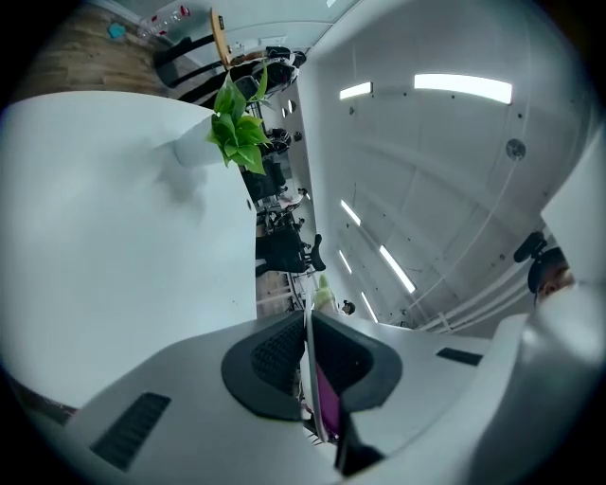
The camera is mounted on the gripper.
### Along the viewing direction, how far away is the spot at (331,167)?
approx. 4.379 metres

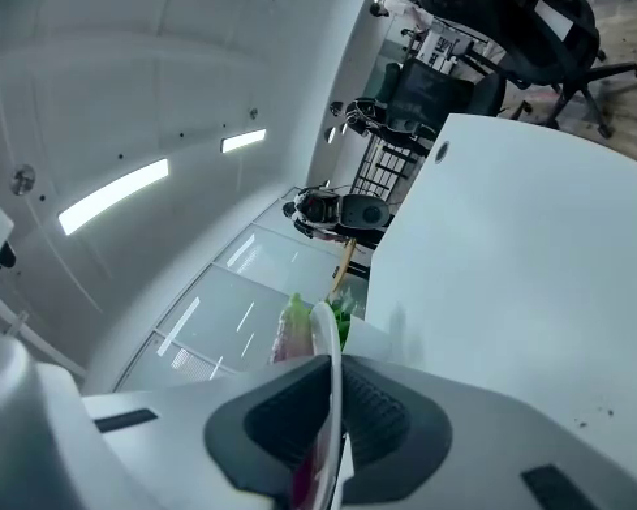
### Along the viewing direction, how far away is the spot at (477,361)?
approx. 0.149 metres

